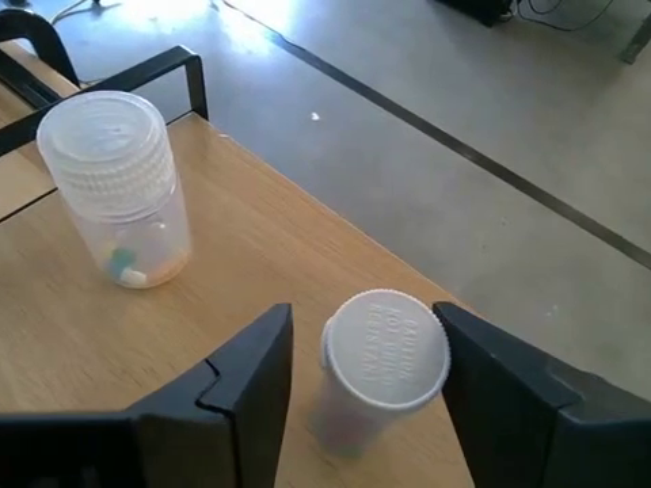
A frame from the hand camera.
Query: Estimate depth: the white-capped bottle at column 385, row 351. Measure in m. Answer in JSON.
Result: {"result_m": 0.09}
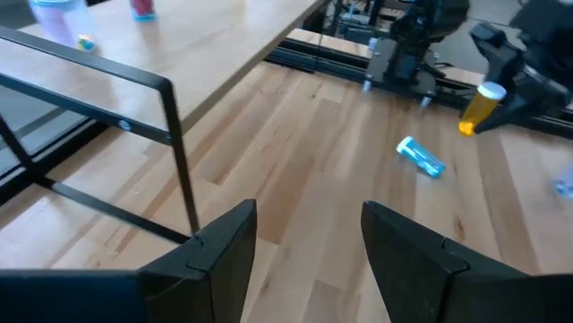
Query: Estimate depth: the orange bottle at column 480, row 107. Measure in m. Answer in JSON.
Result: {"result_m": 0.31}
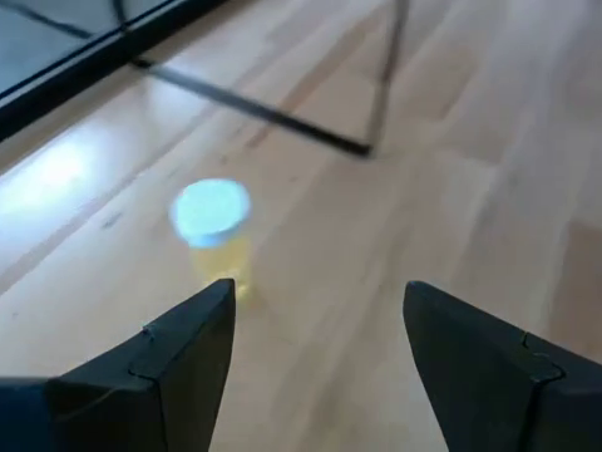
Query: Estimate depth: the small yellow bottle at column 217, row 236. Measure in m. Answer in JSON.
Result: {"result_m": 0.15}
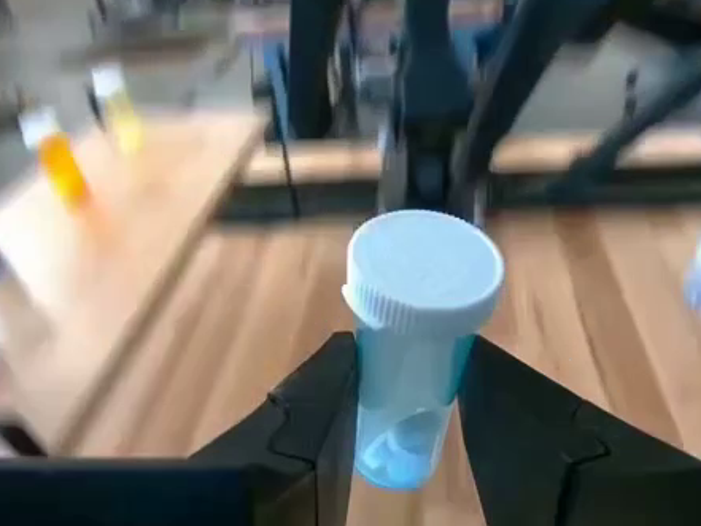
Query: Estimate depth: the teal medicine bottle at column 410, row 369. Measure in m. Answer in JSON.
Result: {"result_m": 0.09}
